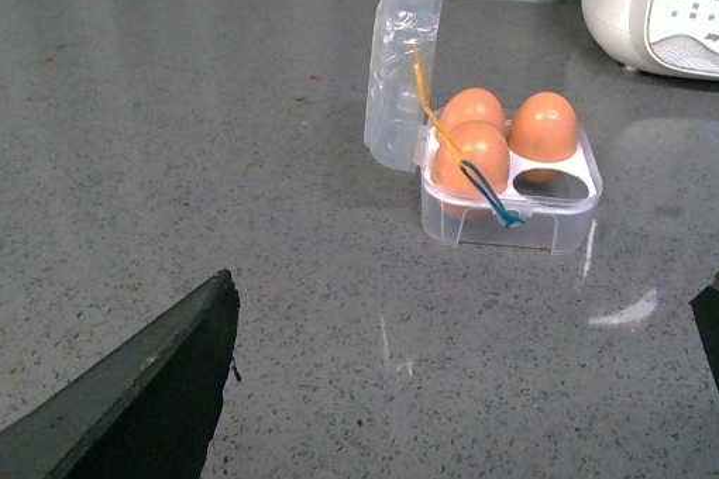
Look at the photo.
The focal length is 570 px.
**Question:** Fingertips to the box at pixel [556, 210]: how far?
(1) 42 cm
(2) 87 cm
(3) 20 cm
**Answer:** (3)

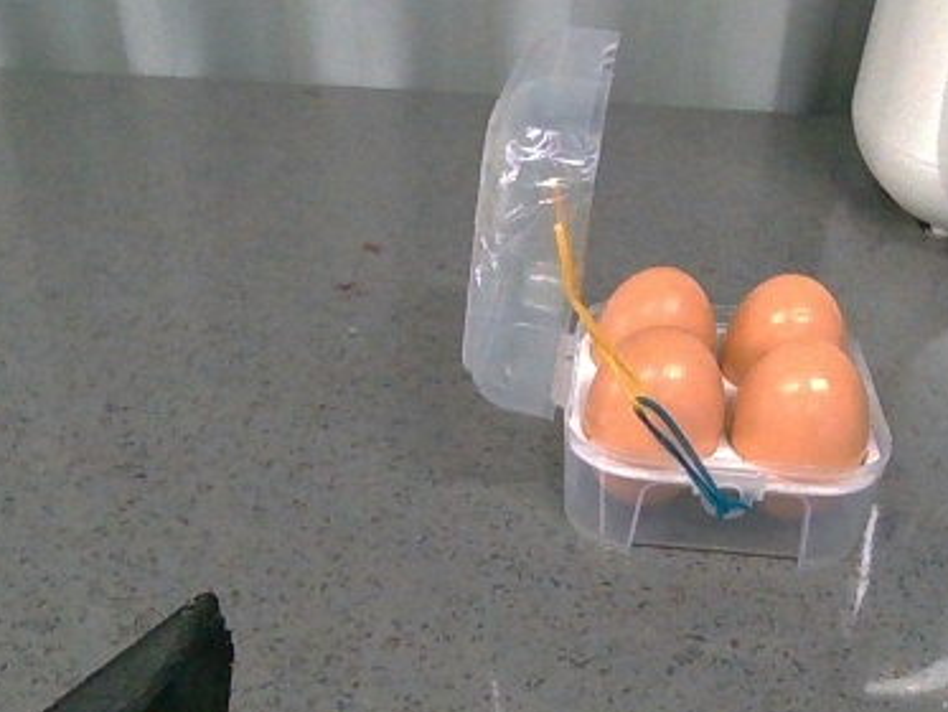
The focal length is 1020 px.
**Question:** Fingertips to the box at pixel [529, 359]: how far?
(1) 20 cm
(2) 9 cm
(3) 41 cm
**Answer:** (1)

